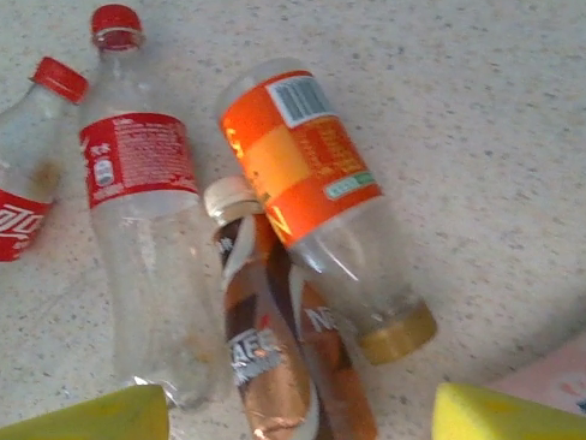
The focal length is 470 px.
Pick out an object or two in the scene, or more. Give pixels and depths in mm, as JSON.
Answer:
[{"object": "orange-label bottle", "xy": [310, 179], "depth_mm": 222}, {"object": "brown-label bottle", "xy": [291, 384], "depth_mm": 213}]

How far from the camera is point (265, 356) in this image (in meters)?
0.219

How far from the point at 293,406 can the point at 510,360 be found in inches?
4.70

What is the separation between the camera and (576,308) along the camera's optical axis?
0.782ft

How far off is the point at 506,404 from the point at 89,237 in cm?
30.0

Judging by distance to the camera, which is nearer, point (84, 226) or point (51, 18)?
point (84, 226)

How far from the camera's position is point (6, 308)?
0.331 m

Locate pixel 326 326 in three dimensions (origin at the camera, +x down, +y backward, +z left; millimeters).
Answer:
(53, -231, -16)

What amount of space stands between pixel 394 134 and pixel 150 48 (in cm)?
17.9

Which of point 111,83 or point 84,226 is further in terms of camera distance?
point 84,226

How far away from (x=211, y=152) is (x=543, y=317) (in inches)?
8.45

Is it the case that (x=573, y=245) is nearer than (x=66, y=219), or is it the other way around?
(x=573, y=245)

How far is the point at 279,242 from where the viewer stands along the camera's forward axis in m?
0.253

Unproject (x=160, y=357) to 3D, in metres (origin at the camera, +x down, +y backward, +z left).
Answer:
(0.078, -0.263, 0.075)

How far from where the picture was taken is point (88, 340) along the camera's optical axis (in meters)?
0.310

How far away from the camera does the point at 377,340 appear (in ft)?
0.733

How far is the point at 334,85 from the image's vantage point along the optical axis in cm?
28.8

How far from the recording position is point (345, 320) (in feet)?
0.805
